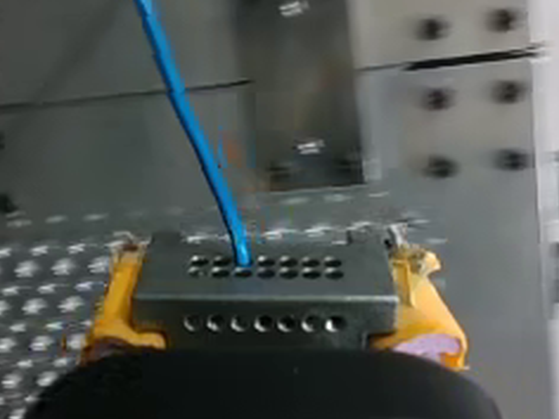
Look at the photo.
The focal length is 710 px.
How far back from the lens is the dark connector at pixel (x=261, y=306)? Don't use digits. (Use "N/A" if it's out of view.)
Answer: Five inches
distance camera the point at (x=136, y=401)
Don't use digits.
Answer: Three inches
